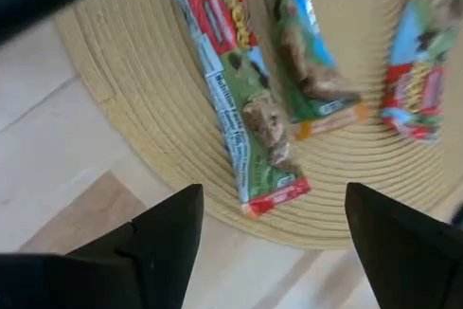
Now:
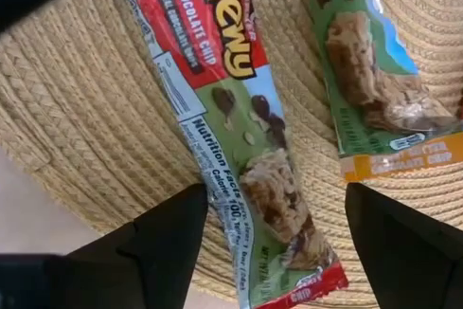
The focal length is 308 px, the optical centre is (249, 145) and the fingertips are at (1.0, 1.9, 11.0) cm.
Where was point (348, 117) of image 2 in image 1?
[294, 91]
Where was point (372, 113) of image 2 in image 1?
[306, 87]
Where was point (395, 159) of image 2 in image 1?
[325, 123]
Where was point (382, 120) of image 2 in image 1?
[312, 91]
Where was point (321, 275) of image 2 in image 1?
[293, 184]
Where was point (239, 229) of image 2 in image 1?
[240, 151]
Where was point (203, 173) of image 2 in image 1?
[218, 114]
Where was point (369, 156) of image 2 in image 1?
[310, 122]
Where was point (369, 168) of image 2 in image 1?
[310, 130]
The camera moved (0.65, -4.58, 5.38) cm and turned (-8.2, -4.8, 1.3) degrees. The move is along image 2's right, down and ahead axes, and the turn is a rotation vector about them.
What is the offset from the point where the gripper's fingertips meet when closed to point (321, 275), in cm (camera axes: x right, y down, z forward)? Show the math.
Same point in image 1: (293, 184)
Lens distortion: small
Corrected for the turn = (293, 184) rotated by (8.2, 4.8, -1.3) degrees = (320, 139)
Disparity in y = 139 - 275 = -136 px
Pixels from centre = 139 - 145 = -6 px
Depth = (focal length * move down - pixels from centre * move ahead) / disparity = (308 * (-4.58) - (-6) * 5.38) / (-136) = (-1410.64 - (-32.28)) / (-136) = -1378.36 / (-136) = 10.1 cm
Right of the camera = (x - centre x) * depth / focal length = (321 - 249) * 10.1 / 308 = 2.4 cm
Down from the camera = (y - centre y) * depth / focal length = (275 - 145) * 10.1 / 308 = 4.3 cm
Offset = (right, down, depth) - fingertips = (2.4, 4.3, 10.1) - (1.0, 1.9, 11.0) = (1.4, 2.4, -0.9) cm
Would closing now pinch that exact spot? no
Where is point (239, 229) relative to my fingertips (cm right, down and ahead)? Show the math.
Same point in image 1: (240, 151)
Lens distortion: small
Corrected for the turn = (240, 151) rotated by (8.2, 4.8, -1.3) degrees = (266, 107)
Disparity in y = 107 - 229 = -122 px
Pixels from centre = 107 - 145 = -38 px
Depth = (focal length * move down - pixels from centre * move ahead) / disparity = (308 * (-4.58) - (-38) * 5.38) / (-122) = (-1410.64 - (-204.44)) / (-122) = -1206.2 / (-122) = 9.9 cm
Right of the camera = (x - centre x) * depth / focal length = (239 - 249) * 9.9 / 308 = -0.3 cm
Down from the camera = (y - centre y) * depth / focal length = (229 - 145) * 9.9 / 308 = 2.7 cm
Offset = (right, down, depth) - fingertips = (-0.3, 2.7, 9.9) - (1.0, 1.9, 11.0) = (-1.3, 0.8, -1.1) cm
Would closing now pinch that exact spot? yes
